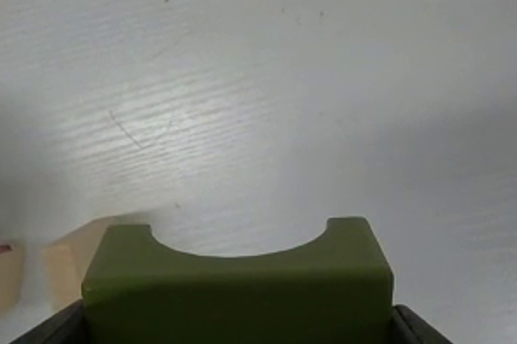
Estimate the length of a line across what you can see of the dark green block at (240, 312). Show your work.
Physical size: about 5.9 cm
Edges: (86, 317), (392, 308)
Size in pixels = sqrt((392 - 86)^2 + (317 - 308)^2) = 306 px
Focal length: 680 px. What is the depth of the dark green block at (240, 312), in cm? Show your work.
Depth = focal length * physical size / size in pixels = 680 * 5.9 / 306 = 13.1 cm
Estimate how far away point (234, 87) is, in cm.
30.0
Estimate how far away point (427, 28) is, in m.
0.287
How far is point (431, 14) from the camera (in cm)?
28.6
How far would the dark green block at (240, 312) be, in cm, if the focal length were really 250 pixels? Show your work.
Depth = focal length * physical size / size in pixels = 250 * 5.9 / 306 = 4.8 cm
